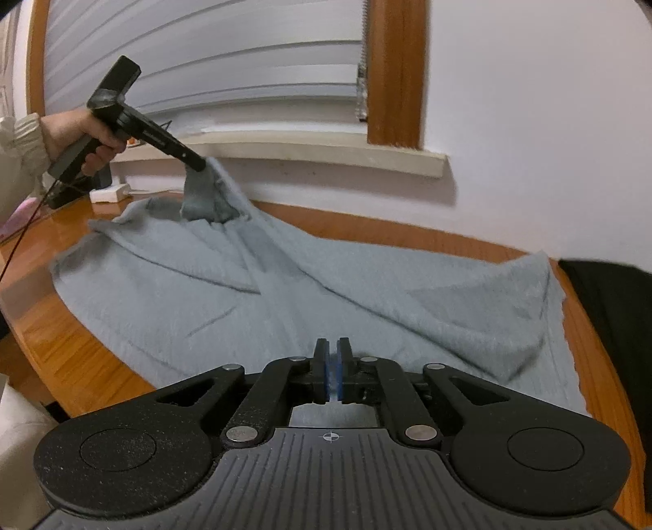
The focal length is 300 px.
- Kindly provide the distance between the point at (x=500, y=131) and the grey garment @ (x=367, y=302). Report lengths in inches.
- Estimated: 11.0 in.
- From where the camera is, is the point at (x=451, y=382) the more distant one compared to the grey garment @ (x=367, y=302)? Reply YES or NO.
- NO
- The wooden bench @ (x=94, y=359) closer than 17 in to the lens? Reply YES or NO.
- YES
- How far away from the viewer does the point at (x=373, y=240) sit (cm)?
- Somewhere near 38.5 cm.
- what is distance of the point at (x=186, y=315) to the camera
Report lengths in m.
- I'd estimate 0.255 m.
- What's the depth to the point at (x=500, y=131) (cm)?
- About 31.5 cm.
